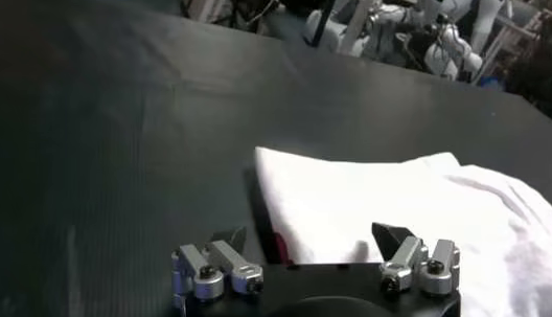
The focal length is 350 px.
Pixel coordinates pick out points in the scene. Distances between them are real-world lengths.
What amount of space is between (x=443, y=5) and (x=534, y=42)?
6.850ft

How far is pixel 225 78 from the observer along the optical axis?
410mm

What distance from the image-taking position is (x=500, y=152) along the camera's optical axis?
20.01 inches

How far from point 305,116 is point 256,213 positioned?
6.71 inches

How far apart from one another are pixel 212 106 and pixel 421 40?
189.1 cm

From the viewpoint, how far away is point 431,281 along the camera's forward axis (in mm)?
152

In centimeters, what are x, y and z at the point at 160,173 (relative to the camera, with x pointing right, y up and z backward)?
(-8.8, -1.1, -27.0)

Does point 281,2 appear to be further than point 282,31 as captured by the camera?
Yes

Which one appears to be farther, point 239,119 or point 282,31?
point 282,31

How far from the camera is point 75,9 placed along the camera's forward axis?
0.422m

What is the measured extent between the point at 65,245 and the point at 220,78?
0.828 ft

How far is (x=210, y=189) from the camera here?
27.3cm

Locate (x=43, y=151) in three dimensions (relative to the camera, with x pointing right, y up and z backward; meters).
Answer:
(-0.165, 0.005, -0.252)

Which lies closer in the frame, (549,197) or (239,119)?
(239,119)

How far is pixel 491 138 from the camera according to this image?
538 millimetres

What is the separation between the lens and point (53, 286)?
0.189 m

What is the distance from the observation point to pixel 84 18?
1.359ft

